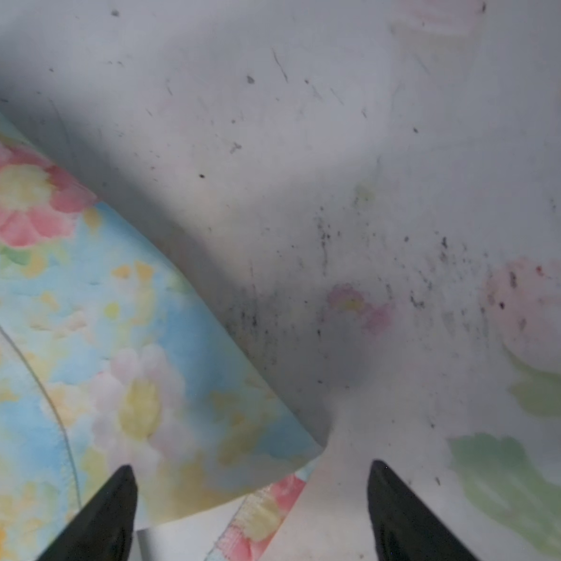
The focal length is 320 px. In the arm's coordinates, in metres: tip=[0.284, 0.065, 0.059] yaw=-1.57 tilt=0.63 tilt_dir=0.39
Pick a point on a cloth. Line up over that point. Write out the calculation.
Cloth: at (7, 353)
Where the gripper would land: (263, 448)
Offset right in the image ≈ -0.105 m
Offset up in the image ≈ 0.033 m
Image right, in the arm's axes = (cos(yaw), sin(yaw)) = (cos(-1.57), sin(-1.57)) = (0.001, -1.000)
Image up, in the arm's axes = (-sin(yaw), cos(yaw)) = (1.000, 0.001)
Move = offset right × image right + offset up × image up = -0.105 × (0.001, -1.000) + 0.033 × (1.000, 0.001) = (0.033, 0.105) m
New position = tip + move = (0.284, 0.065) + (0.033, 0.105) = (0.317, 0.170) m
Length of the move = √(0.033² + 0.105²) = 0.110 m
Already lined up (within 0.02 m)? 0.110 ≥ 0.02, so no
